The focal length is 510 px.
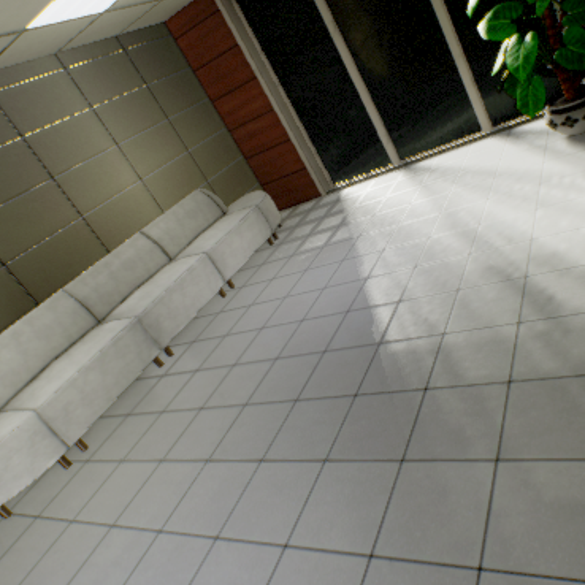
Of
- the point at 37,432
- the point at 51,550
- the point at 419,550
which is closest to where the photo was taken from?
the point at 419,550

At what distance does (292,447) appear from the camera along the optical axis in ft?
10.6

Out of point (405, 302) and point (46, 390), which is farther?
point (46, 390)

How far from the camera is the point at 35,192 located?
221 inches

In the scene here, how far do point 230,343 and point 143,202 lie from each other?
2.61 meters

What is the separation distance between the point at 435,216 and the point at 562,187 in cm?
126

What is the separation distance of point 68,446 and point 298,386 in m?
2.19

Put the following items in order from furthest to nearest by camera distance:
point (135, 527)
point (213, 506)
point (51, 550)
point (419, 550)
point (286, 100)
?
point (286, 100) > point (51, 550) > point (135, 527) > point (213, 506) > point (419, 550)

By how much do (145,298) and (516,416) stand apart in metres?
4.10

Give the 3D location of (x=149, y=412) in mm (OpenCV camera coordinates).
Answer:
(-1217, 1033, 4697)

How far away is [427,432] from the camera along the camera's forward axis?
2.71 meters

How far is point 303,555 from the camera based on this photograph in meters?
2.52

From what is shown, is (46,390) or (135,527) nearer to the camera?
(135,527)

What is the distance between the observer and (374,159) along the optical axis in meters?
7.36

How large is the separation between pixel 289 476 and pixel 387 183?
4735mm

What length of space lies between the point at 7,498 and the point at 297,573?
296 centimetres

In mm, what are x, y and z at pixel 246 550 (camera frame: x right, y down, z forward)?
(-215, 1309, 2746)

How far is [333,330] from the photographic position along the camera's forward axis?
4163 mm

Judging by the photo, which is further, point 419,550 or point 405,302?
point 405,302

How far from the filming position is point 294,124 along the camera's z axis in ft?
24.7

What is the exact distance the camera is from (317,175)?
7.80 metres

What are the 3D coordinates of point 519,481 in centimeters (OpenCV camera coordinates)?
(99, 81, 218)

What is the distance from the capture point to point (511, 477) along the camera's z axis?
87.2 inches
